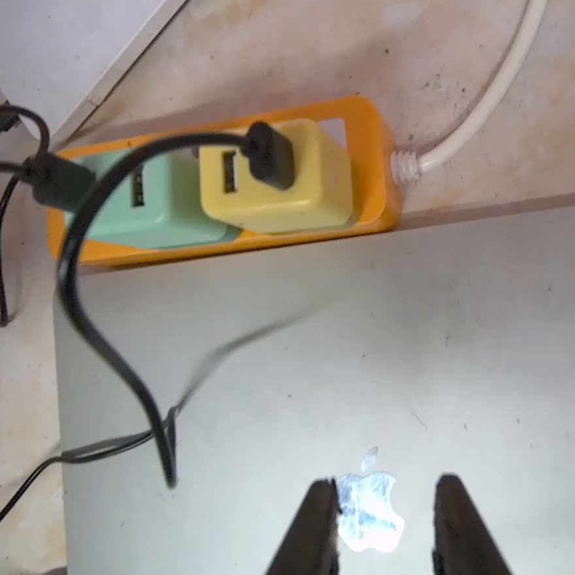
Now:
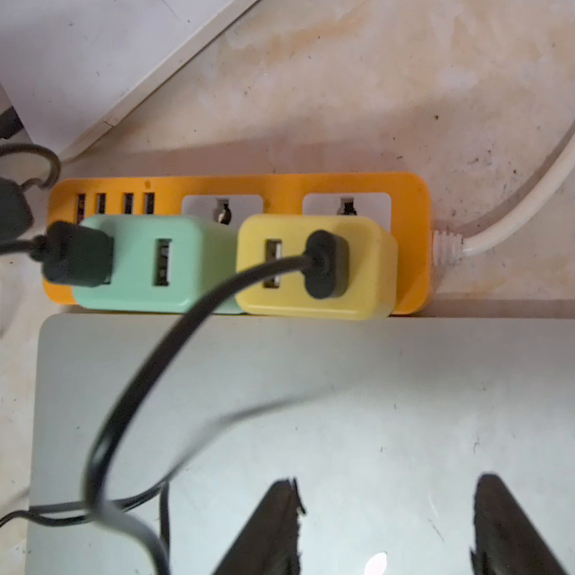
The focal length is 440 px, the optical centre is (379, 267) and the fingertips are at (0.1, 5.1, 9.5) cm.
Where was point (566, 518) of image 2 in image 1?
[534, 394]
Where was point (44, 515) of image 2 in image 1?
[74, 457]
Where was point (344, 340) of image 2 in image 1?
[320, 262]
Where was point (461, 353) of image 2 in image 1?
[426, 260]
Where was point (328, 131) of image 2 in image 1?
[290, 80]
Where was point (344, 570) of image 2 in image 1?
[341, 468]
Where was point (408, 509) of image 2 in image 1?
[393, 406]
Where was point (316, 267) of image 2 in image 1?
[254, 149]
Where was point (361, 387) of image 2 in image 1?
[340, 303]
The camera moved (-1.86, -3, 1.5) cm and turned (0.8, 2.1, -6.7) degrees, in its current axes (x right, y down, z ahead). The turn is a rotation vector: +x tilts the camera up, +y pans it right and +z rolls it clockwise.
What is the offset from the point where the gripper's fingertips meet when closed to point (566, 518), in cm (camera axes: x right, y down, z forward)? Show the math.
Same point in image 1: (534, 394)
Lens distortion: small
With the camera's turn undone = (534, 394) rotated by (-0.8, -2.1, 6.7) degrees = (501, 415)
Shift in y = 415 − 518 = -103 px
Pixels from centre = 415 − 267 = 148 px
Depth = (focal length × move down − pixels from centre × move ahead) / shift = (440 × (-3) − 148 × 1.5) / (-103) = (-1320 − 222) / (-103) = -1542 / (-103) = 15.0 cm
Right of the camera ≈ 6.4 cm
Down from the camera ≈ 8.0 cm
Offset = (right, down, depth) − fingertips = (6.4, 8.0, 15.0) − (0.1, 5.1, 9.5) = (6.3, 2.9, 5.5) cm
If I closed now, would that point be between the fingertips? no
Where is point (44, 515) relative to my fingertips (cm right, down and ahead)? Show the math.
Same point in image 1: (74, 457)
Lens distortion: small
With the camera's turn undone = (74, 457) rotated by (-0.8, -2.1, 6.7) degrees = (26, 431)
Shift in y = 431 − 515 = -84 px
Pixels from centre = 431 − 267 = 164 px
Depth = (focal length × move down − pixels from centre × move ahead) / shift = (440 × (-3) − 164 × 1.5) / (-84) = (-1320 − 246) / (-84) = -1566 / (-84) = 18.6 cm
Right of the camera ≈ -14.2 cm
Down from the camera ≈ 9.8 cm
Offset = (right, down, depth) − fingertips = (-14.2, 9.8, 18.6) − (0.1, 5.1, 9.5) = (-14.3, 4.7, 9.1) cm
If I closed now, would that point be between the fingertips? no
